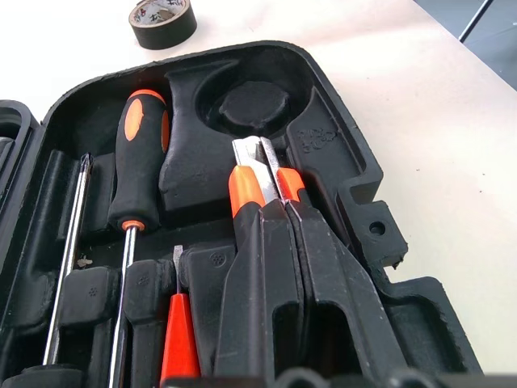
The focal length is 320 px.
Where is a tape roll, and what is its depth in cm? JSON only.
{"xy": [162, 23], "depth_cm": 23.7}
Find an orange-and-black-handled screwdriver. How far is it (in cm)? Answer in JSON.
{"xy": [142, 135], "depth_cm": 14.8}
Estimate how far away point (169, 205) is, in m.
0.131
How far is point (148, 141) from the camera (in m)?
0.147
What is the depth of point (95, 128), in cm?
17.1
